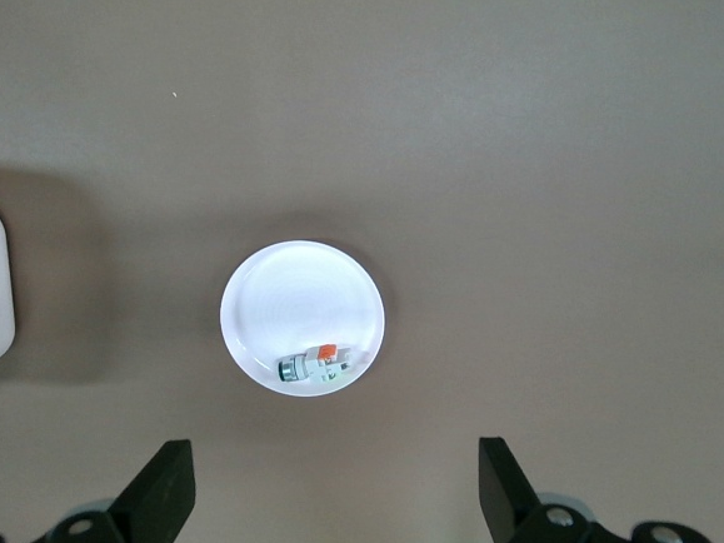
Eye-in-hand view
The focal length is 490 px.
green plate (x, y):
not in frame
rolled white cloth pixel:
no rolled white cloth in this image
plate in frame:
yep
